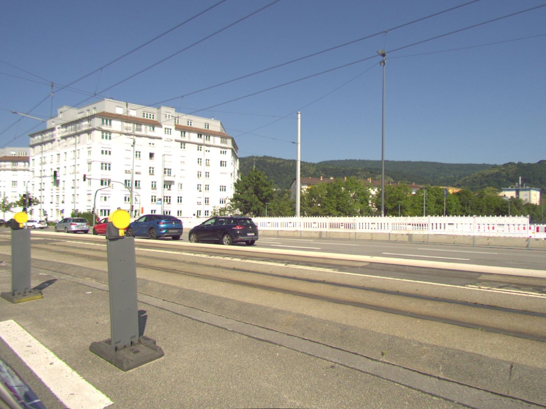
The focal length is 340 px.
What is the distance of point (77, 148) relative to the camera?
217 ft

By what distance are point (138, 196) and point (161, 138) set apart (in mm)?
12437

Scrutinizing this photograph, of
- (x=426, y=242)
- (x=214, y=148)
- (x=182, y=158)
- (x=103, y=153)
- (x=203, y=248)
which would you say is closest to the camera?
(x=203, y=248)

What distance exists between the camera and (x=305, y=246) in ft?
57.0

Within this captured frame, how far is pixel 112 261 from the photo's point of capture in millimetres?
9577

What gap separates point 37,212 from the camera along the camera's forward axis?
7718cm

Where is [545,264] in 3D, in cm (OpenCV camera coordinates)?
(811, 175, 1006)

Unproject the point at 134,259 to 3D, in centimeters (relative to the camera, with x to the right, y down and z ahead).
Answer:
(-416, 161, 1029)

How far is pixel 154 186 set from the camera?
71058 mm

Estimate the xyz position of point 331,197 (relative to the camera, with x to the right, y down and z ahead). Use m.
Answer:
(12.00, -1.42, 69.53)

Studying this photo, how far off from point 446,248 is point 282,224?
1210 centimetres

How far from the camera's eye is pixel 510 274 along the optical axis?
23.8 feet

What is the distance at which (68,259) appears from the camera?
10.4 metres

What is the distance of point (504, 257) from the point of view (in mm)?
11753

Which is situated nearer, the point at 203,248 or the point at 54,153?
the point at 203,248

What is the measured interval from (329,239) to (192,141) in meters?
58.4

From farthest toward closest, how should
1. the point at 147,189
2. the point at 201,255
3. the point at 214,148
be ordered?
the point at 214,148 > the point at 147,189 > the point at 201,255

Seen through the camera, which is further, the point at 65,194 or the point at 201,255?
the point at 65,194

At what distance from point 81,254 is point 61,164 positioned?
6960 centimetres

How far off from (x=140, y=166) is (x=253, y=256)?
6236cm

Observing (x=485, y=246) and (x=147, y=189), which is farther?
(x=147, y=189)

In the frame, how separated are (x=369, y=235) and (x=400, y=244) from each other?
6.41 feet

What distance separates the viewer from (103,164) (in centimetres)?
6329
